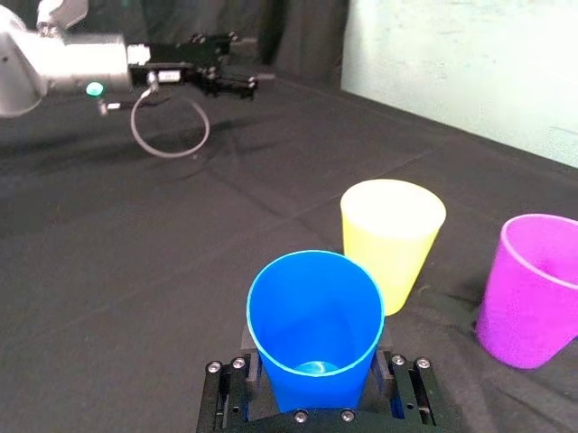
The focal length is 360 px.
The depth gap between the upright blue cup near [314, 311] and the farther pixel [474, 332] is 5.7cm.
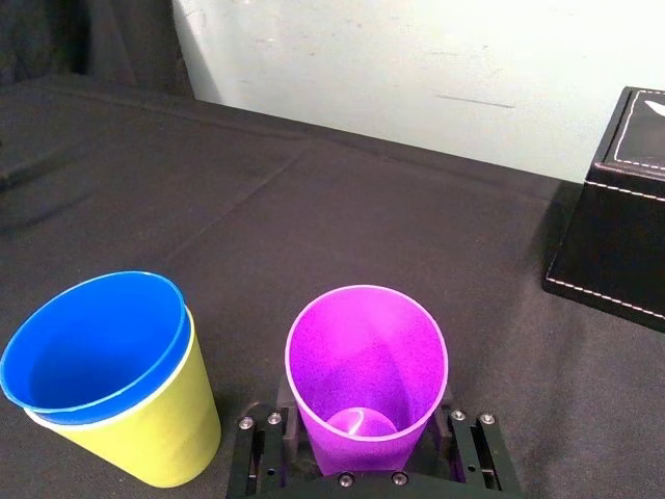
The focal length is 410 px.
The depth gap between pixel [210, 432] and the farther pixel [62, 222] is 17.8cm.
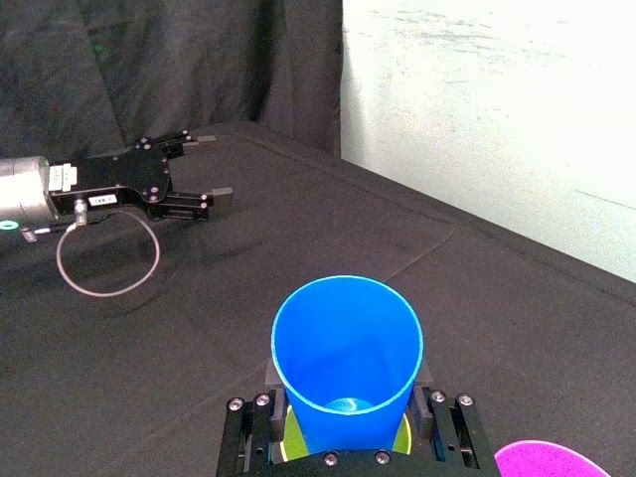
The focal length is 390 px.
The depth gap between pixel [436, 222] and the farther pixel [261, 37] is 30.2cm.
